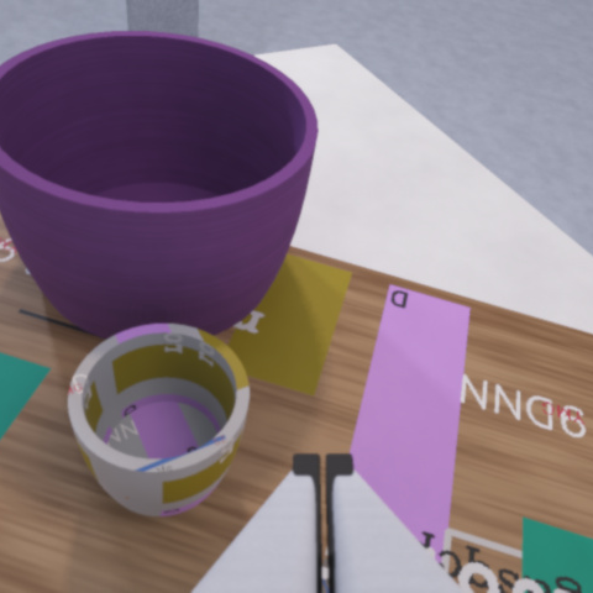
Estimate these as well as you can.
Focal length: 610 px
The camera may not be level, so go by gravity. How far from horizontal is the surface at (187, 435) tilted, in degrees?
0
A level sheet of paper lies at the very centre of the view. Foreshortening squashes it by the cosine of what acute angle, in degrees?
44
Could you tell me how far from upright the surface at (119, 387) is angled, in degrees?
7
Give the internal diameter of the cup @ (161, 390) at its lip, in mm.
45
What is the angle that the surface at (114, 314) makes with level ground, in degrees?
81
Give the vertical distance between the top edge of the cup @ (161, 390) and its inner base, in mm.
35
